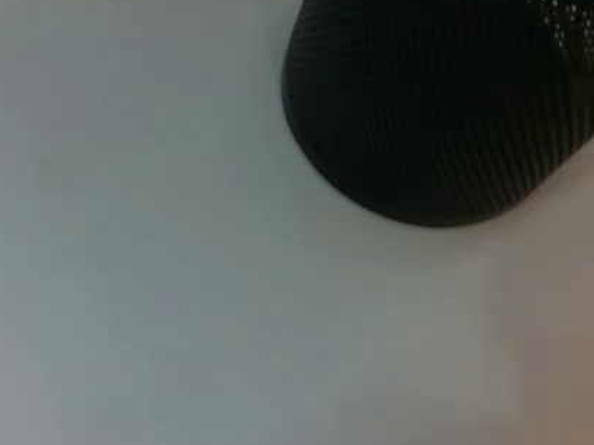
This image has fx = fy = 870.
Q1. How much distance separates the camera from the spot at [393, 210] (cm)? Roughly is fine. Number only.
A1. 23

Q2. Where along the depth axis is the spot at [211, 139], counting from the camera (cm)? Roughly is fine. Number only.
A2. 23

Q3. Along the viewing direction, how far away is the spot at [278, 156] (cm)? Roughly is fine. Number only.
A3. 23

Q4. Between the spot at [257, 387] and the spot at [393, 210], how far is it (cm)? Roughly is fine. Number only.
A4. 6

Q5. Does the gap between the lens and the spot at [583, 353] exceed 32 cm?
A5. No

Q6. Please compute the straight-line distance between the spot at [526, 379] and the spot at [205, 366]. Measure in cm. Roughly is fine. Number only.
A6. 8

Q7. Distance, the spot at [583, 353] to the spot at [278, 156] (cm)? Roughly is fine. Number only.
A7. 9

